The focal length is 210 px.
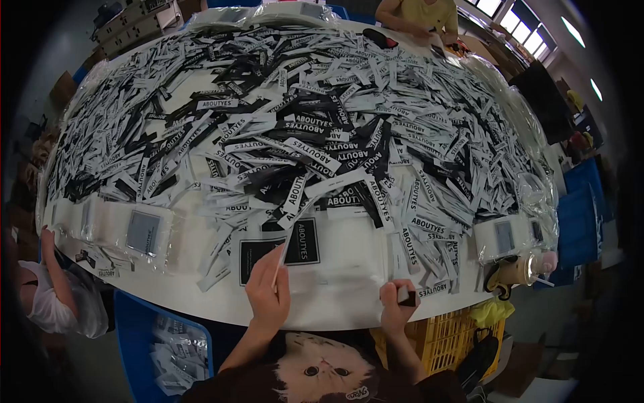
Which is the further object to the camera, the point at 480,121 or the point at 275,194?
the point at 480,121

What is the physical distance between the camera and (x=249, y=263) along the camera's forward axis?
34.2cm

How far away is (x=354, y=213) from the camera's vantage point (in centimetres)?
37.8

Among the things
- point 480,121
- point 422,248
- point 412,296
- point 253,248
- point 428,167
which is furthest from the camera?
point 480,121

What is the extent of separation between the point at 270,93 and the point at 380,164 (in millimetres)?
336

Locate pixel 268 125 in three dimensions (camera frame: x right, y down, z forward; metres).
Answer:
(-0.115, -0.170, 0.438)

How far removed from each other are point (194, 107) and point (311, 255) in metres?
0.51

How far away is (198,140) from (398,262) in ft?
1.79

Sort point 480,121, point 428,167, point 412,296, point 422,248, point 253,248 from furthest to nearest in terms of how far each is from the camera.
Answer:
point 480,121, point 428,167, point 422,248, point 253,248, point 412,296

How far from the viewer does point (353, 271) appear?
1.209 feet

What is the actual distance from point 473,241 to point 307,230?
43.3cm

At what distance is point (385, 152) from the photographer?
1.461 feet

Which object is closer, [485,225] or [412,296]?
[412,296]

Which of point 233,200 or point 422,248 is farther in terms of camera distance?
point 422,248

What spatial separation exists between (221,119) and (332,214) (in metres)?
0.37

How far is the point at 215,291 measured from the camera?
0.34 metres

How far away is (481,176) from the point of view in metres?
0.45

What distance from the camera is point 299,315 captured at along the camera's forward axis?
13.50 inches

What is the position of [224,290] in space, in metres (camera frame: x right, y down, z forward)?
(-0.182, 0.173, 0.343)

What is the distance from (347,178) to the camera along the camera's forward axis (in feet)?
1.27

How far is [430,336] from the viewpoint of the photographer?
422mm

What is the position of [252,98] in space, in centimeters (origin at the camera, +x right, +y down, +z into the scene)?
(-18.1, -28.0, 49.2)

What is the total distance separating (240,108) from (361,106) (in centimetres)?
31.2
